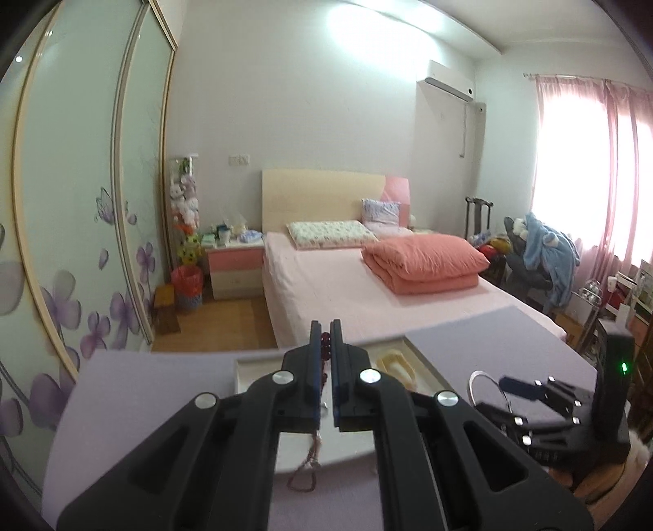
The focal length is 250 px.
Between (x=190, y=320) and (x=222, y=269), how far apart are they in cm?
47.9

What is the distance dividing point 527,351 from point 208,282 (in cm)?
218.4

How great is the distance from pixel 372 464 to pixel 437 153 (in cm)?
301.0

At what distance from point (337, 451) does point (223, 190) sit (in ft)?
6.991

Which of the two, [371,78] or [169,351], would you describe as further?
[371,78]

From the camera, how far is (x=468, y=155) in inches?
104.17

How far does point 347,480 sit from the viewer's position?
0.751ft

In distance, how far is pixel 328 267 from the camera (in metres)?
1.611

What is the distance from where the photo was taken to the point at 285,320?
1.213 meters

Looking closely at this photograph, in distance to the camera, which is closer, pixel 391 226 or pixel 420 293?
pixel 420 293

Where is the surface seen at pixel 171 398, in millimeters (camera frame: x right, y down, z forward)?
(-252, 215, 311)

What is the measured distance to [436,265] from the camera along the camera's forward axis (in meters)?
1.307

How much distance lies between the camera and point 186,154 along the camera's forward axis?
66.01 inches

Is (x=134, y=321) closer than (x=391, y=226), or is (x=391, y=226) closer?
(x=134, y=321)

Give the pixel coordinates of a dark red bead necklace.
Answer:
[325,347]

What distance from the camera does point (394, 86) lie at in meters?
2.054

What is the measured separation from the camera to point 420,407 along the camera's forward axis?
0.070 m

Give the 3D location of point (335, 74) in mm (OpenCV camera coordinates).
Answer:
(97, -1810, 1862)
